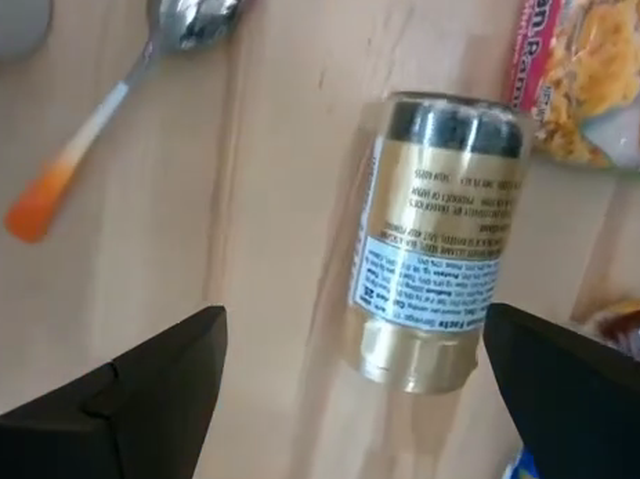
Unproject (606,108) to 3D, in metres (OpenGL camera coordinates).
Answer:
(0.111, 0.051, -0.173)

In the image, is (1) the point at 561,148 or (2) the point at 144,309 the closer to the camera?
(1) the point at 561,148

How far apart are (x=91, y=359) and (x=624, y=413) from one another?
0.237 metres

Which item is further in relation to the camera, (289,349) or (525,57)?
(289,349)

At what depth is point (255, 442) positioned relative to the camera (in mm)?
246

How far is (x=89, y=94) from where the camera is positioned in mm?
197

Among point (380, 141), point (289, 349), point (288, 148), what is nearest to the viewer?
point (380, 141)

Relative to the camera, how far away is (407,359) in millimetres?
171

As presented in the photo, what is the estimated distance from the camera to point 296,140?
204 mm

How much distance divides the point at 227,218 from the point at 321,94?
0.072m

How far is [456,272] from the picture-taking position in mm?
161

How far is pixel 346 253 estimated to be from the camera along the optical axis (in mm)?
219

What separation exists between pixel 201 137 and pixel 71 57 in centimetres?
6.4

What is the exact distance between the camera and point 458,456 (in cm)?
25.1

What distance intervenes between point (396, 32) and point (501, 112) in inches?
2.68

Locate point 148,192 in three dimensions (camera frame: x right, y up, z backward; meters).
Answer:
(-0.080, 0.022, -0.209)

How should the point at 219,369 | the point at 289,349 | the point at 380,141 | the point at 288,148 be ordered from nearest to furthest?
the point at 219,369, the point at 380,141, the point at 288,148, the point at 289,349

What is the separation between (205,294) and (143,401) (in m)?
0.160

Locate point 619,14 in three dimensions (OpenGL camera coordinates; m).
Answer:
(0.108, 0.081, -0.161)

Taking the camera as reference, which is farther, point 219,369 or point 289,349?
point 289,349

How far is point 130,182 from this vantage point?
20.8 cm

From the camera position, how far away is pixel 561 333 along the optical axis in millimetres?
88

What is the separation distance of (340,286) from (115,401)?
0.166m
